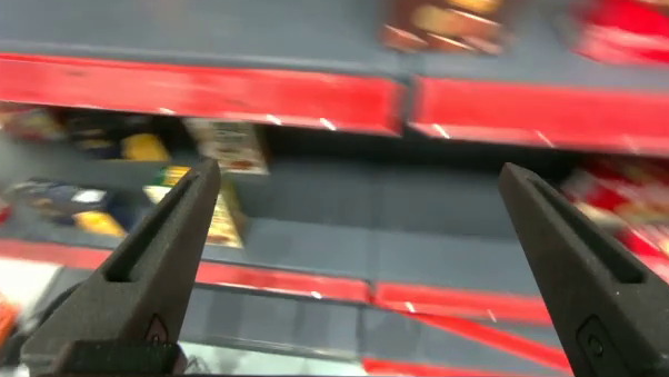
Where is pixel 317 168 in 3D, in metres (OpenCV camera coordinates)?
(-0.034, -0.041, 0.756)

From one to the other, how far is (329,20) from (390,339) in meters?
0.842

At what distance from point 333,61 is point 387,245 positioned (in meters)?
0.444

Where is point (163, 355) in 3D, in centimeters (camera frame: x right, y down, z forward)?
(-3.0, 2.9, 6.5)

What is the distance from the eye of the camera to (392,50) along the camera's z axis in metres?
0.292

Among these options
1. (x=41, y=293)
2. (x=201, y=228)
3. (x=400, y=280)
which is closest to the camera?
(x=201, y=228)

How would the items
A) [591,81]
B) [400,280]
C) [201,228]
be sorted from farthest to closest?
[400,280] > [591,81] > [201,228]

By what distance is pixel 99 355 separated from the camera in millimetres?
61

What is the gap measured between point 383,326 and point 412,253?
392 mm

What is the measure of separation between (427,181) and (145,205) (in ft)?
1.799

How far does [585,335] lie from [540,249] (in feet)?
0.077

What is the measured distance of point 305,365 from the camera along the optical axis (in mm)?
955

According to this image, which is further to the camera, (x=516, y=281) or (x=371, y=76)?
(x=516, y=281)

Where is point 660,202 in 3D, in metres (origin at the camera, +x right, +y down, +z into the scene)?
(0.566, 0.025, 0.633)

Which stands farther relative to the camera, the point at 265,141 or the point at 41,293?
the point at 41,293

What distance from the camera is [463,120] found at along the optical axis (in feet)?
0.948

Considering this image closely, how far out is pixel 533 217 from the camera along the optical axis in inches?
4.01

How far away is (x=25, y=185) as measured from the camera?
602mm

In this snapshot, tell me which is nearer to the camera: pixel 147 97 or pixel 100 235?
pixel 147 97

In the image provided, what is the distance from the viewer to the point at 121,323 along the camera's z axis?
0.221 feet

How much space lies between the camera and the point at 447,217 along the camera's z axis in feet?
2.317

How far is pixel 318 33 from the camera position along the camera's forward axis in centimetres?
30.5

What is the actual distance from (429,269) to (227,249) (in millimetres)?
356
